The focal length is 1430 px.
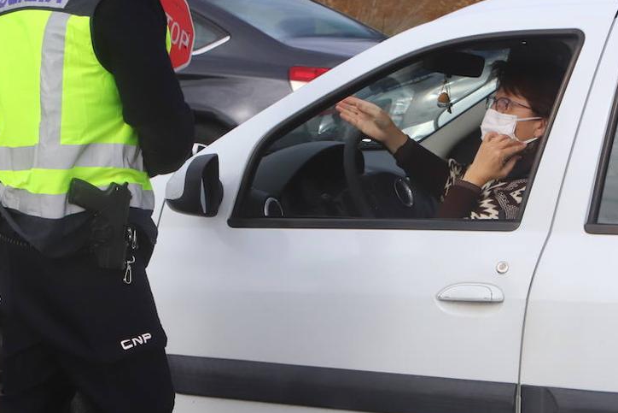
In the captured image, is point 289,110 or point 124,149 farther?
point 289,110

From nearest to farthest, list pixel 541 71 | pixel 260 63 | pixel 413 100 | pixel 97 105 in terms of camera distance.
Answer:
pixel 97 105 < pixel 541 71 < pixel 413 100 < pixel 260 63

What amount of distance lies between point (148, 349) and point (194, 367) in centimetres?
55

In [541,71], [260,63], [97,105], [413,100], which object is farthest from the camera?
[260,63]

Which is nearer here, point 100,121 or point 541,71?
point 100,121

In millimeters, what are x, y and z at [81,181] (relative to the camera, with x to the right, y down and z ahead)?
(-478, -52, 3007)

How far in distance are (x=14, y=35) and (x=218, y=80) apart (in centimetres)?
529

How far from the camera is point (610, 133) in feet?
10.7

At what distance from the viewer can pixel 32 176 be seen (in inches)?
120

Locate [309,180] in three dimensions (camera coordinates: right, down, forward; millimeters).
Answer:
(1, -69, 3853)

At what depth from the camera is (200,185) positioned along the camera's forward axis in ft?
11.6

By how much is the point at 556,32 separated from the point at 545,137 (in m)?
0.26

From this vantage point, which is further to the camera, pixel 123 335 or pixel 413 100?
pixel 413 100

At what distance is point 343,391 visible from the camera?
11.2 feet

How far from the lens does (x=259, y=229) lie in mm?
3596

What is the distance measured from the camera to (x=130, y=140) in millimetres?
3057

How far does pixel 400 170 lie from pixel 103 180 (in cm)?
124

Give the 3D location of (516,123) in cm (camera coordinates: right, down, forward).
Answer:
(53, -21, 364)

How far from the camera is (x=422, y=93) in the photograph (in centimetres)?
418

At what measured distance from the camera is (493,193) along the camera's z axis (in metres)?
3.59

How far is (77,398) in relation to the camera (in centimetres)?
382

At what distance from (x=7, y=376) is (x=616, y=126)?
150 centimetres

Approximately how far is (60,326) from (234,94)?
5.21 m
